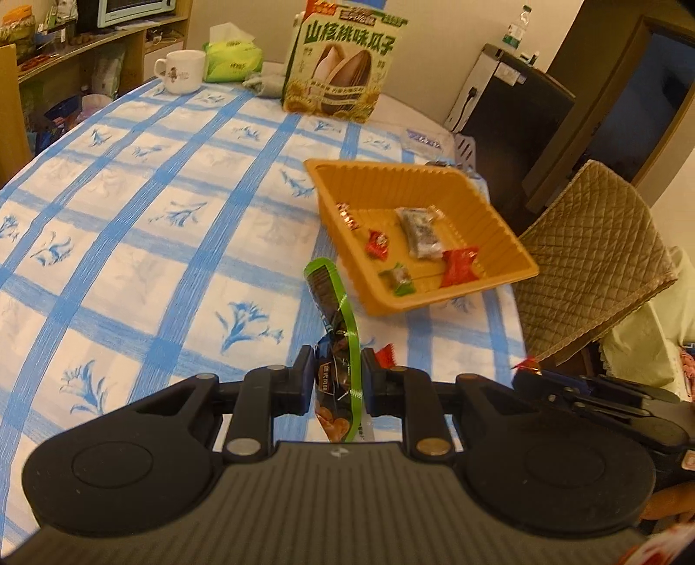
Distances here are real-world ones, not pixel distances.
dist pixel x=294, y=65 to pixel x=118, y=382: 22 in.
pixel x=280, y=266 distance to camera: 14 in.
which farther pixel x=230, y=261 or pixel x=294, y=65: Pixel x=294, y=65.
